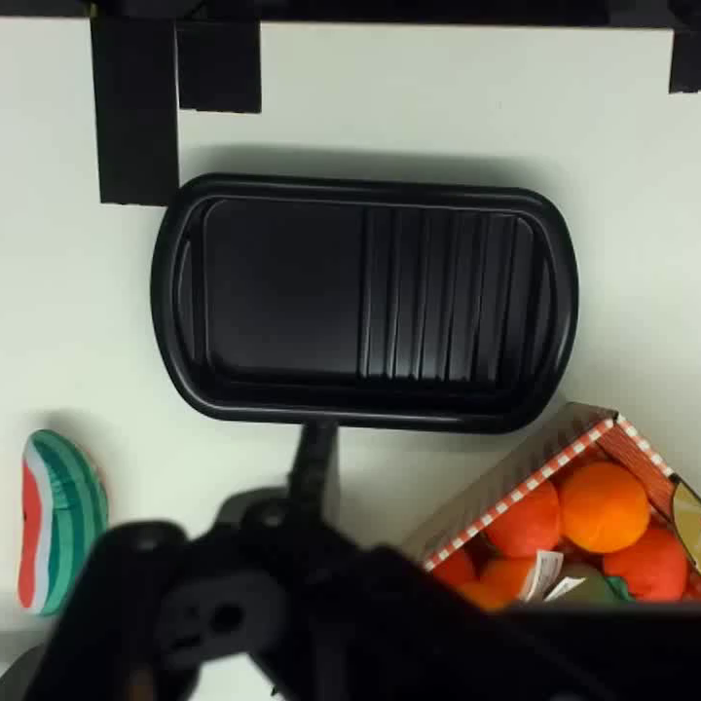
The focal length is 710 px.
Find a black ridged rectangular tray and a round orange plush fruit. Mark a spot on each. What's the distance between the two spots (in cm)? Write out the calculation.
Black ridged rectangular tray: at (367, 300), depth ≈ 45.2 cm
Round orange plush fruit: at (605, 509), depth ≈ 43.7 cm
Gap in the image plane ≈ 19.5 cm
Depth gap = 45.2 − 43.7 = 1.5 cm
Distance = √(gap in the image plane² + depth gap²) = √(19.5² + 1.5²) = 19.6 cm
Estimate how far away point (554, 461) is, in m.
0.38
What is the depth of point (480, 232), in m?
0.44
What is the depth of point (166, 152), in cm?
43.4
